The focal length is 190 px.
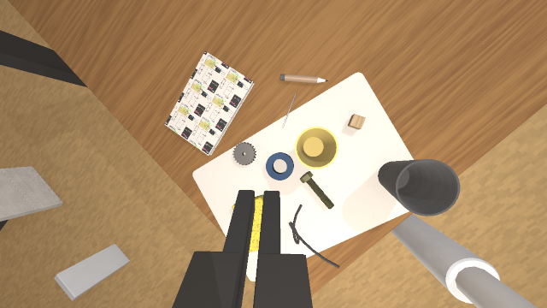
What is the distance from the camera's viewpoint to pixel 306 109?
0.412m

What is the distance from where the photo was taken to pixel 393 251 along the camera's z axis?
124.7 cm

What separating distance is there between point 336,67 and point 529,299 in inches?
74.82

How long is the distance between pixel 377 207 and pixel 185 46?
563 millimetres

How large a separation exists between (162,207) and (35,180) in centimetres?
119.1

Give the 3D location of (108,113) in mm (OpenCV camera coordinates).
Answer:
(-1338, -330, 1545)

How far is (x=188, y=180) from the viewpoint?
1.531 feet

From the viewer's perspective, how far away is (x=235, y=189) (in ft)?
1.468

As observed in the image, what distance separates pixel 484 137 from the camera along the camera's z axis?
0.361 metres

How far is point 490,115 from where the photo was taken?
0.358 metres

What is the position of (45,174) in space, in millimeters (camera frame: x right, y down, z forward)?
(-2020, 186, 1685)

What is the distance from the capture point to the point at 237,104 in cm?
42.3

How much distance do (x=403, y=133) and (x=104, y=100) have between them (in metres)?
0.717

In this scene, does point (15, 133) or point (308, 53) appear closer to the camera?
point (308, 53)

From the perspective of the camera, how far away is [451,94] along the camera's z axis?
1.201 feet

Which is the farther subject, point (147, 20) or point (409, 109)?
point (147, 20)

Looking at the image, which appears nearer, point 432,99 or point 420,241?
point 432,99
